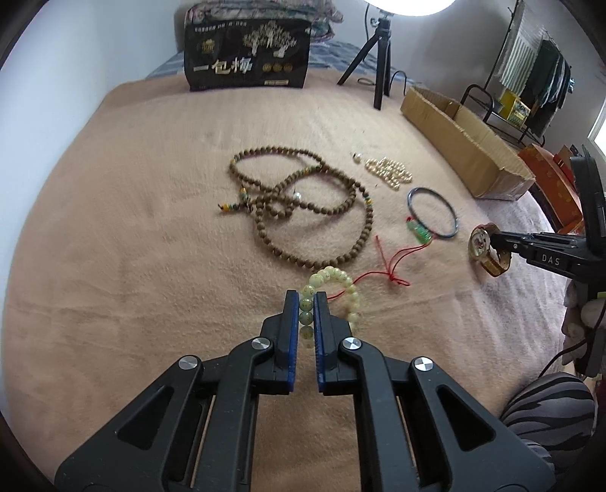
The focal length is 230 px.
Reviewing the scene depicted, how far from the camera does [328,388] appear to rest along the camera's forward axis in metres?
0.061

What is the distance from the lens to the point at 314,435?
109 mm

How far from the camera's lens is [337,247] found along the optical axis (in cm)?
18.9

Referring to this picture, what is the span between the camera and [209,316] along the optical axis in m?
0.145

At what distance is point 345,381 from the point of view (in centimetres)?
6.0

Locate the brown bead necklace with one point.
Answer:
(360, 242)

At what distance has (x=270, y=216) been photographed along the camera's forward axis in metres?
0.198

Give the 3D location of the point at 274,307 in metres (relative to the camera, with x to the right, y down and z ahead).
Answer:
(-0.020, 0.047, 0.156)

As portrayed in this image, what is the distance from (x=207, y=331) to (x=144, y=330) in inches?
1.97

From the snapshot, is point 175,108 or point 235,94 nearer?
point 175,108

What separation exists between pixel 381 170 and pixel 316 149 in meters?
0.081

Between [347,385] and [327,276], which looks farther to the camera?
[327,276]

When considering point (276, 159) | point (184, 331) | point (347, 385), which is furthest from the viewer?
point (276, 159)

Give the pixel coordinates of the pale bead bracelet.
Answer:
(337, 282)

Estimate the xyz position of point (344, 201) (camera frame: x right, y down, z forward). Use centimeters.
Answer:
(3.8, -3.5, 21.6)

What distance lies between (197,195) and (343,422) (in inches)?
8.68

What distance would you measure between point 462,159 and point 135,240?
408mm

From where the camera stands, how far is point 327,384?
0.198 ft

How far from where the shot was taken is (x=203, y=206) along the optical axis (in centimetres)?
19.4
